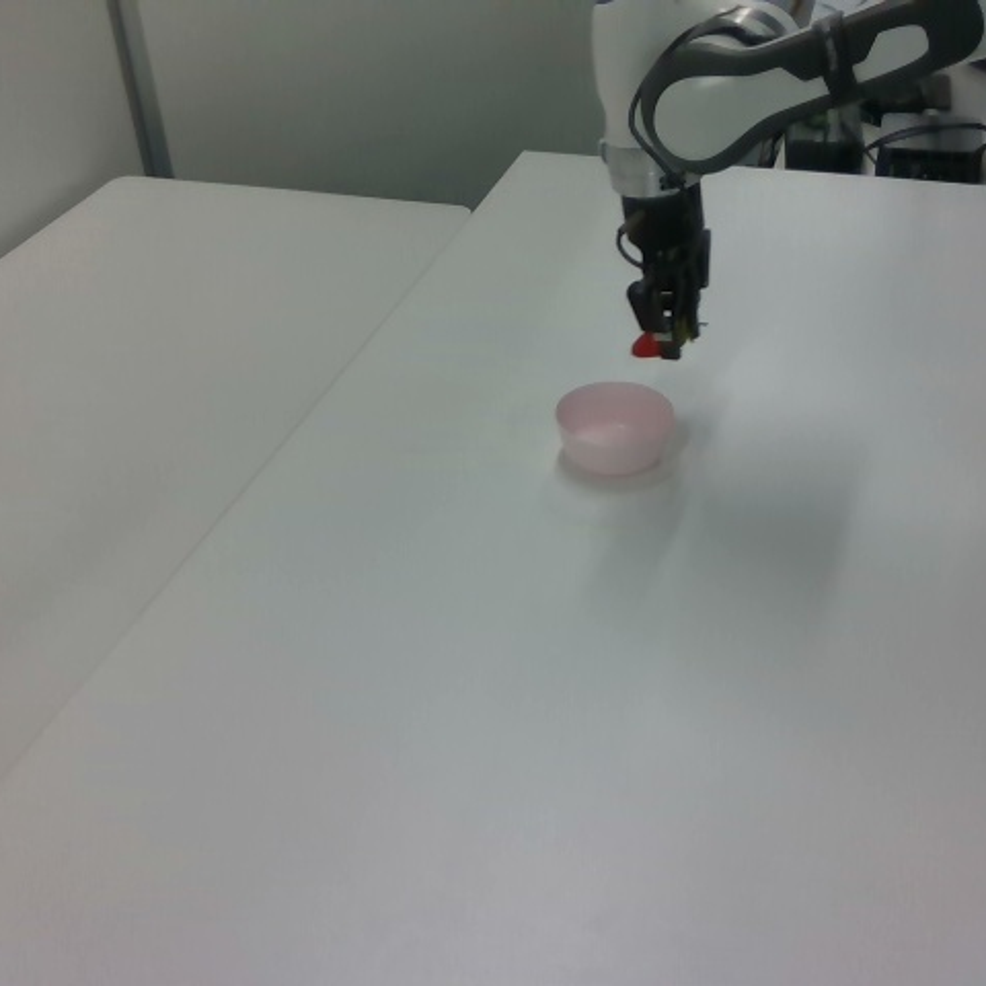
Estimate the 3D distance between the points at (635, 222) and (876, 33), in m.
0.303
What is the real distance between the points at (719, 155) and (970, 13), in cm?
20.0
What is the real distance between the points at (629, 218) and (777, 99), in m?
0.236
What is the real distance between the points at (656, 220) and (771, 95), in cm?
21.3
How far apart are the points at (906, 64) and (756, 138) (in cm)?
12.0
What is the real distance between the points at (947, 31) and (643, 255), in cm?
35.2
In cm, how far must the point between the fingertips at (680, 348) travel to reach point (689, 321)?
2.8
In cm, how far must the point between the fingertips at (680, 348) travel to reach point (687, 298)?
5.0
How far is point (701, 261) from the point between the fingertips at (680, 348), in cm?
8.7
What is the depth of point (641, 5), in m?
1.038
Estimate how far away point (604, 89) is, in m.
1.094
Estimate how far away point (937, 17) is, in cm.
88.3
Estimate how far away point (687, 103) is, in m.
0.969
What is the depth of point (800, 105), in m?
0.948
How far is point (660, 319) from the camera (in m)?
1.188
